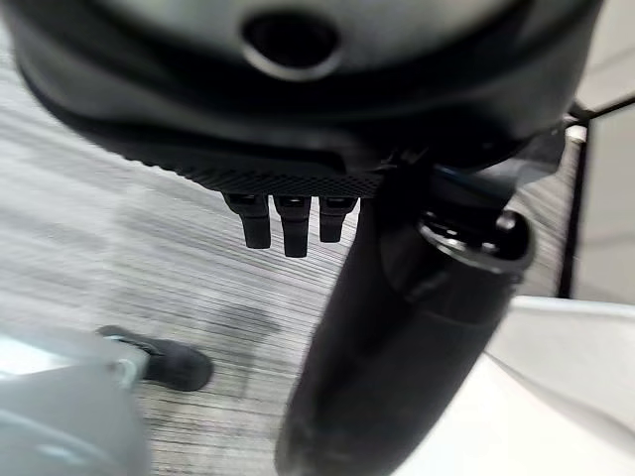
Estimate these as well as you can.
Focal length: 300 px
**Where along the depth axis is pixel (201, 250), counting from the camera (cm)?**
53.9 cm

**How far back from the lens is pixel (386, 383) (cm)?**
7.8 cm

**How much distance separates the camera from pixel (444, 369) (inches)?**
2.9 in

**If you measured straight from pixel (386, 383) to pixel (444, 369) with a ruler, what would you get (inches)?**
0.6 in

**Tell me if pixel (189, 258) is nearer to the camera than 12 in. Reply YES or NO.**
NO

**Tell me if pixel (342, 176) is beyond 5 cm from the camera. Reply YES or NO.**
YES

